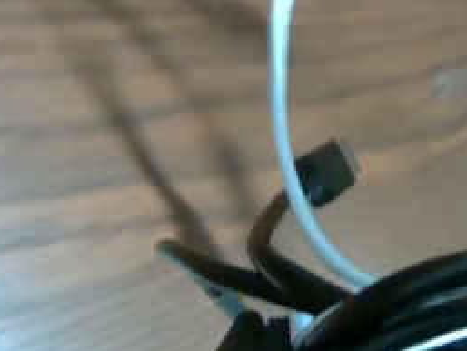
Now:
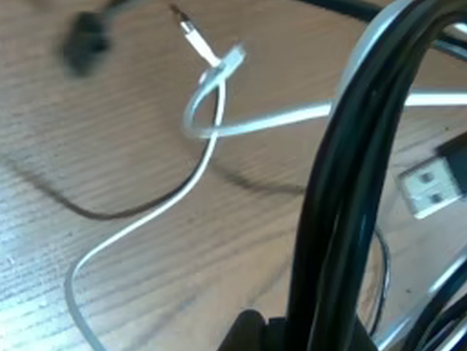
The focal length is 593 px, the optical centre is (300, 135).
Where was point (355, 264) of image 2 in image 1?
on the gripper
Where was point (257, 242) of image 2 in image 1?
out of view
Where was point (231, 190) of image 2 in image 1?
out of view
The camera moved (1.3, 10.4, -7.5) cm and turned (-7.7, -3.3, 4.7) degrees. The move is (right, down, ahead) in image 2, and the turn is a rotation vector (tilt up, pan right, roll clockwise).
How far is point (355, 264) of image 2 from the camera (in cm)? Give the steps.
In image 1: it moves with the camera, so can't triangulate
Estimated depth ≈ 8.0 cm
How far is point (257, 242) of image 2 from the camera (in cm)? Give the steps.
In image 1: out of view, so can't triangulate
Estimated depth ≈ 36.1 cm
